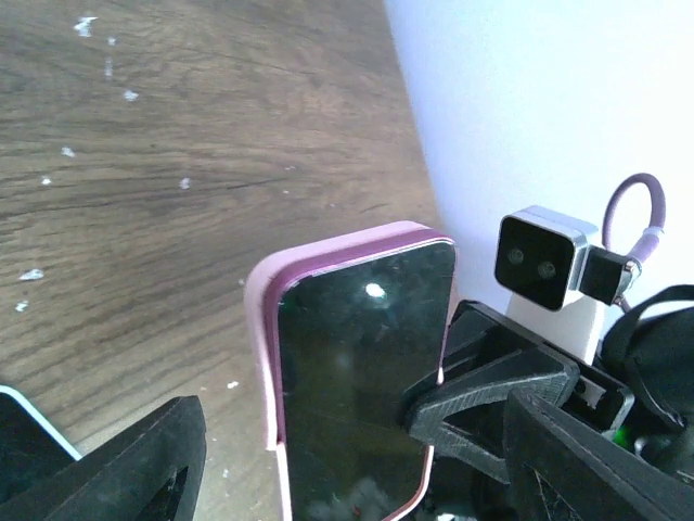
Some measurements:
Does aligning the hand with the pink phone case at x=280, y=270 involve moving right?
=> No
up or down in the picture so the gripper points at the pink phone case
=> Up
How much distance separates the camera from the pink phone case? [inches] No need to be exact.
=> 5 inches
